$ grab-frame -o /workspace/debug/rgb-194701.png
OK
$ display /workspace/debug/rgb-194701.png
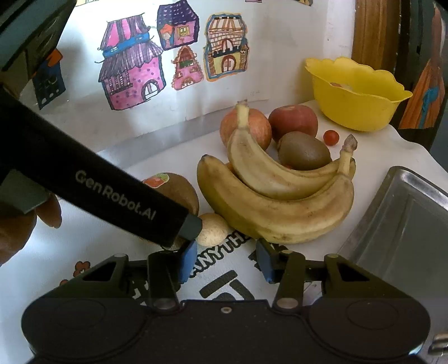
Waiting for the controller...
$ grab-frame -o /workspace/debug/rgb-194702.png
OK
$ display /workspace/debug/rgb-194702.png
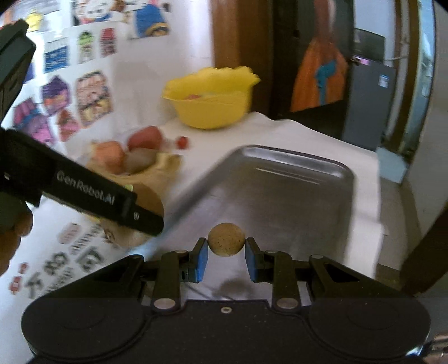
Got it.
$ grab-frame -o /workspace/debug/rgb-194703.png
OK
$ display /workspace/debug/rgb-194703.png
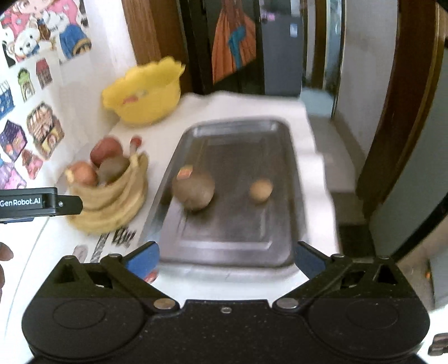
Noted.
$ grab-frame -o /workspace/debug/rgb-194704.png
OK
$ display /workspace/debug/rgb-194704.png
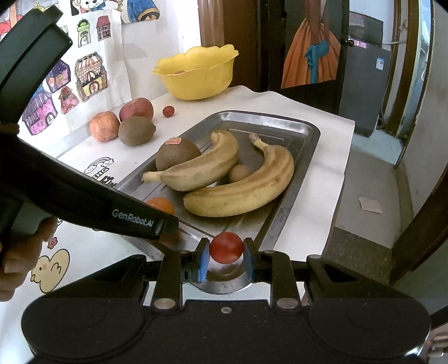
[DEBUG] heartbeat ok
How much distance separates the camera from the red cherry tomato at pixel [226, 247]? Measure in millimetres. about 134 mm
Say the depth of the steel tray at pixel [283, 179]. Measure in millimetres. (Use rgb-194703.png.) about 298 mm
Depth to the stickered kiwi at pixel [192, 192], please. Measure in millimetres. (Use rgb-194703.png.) about 255 mm
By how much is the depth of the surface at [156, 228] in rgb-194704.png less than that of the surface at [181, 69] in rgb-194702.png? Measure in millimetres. 370 mm
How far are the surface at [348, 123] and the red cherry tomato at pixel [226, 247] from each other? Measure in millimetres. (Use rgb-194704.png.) about 406 mm
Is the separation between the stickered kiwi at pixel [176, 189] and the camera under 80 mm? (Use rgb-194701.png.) no
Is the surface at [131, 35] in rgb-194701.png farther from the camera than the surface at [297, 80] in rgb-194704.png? no
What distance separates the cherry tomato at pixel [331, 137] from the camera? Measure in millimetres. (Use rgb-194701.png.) about 278 mm
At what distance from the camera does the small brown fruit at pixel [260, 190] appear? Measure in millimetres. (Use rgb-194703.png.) about 265 mm
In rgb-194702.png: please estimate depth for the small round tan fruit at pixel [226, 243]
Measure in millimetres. about 142 mm
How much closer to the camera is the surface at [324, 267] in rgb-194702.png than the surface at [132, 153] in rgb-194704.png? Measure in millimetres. 243 mm
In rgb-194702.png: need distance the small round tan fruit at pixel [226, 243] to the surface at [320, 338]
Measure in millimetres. about 106 mm
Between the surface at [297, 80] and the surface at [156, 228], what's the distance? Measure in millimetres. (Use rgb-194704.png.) about 966 mm
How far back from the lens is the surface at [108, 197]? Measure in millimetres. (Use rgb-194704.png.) about 80 mm
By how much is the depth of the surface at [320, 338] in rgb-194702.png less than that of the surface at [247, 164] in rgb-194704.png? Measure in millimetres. 238 mm
